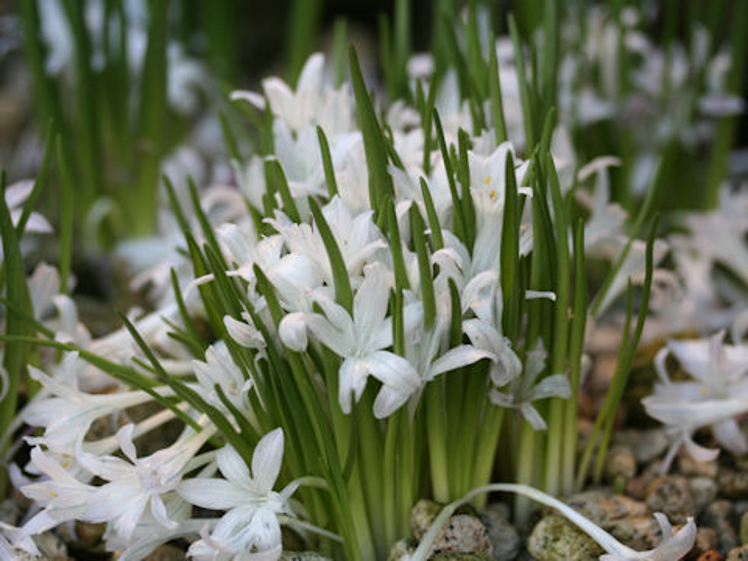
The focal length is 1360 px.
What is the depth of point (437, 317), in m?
0.246
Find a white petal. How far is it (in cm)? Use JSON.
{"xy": [371, 301], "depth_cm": 24.1}
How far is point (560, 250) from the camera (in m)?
0.256
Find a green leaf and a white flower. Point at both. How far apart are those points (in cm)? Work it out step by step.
Green leaf: pixel (371, 137), depth ≈ 25.2 cm
White flower: pixel (365, 345), depth ≈ 24.2 cm
Difference in the image plane ≈ 3.8 cm
Depth difference = 25.2 − 24.2 = 1.0 cm
Total distance = √(difference in the image plane² + depth difference²) = √(3.8² + 1.0²) = 3.9 cm
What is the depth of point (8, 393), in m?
0.282
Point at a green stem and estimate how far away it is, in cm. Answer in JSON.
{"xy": [437, 440], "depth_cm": 25.7}
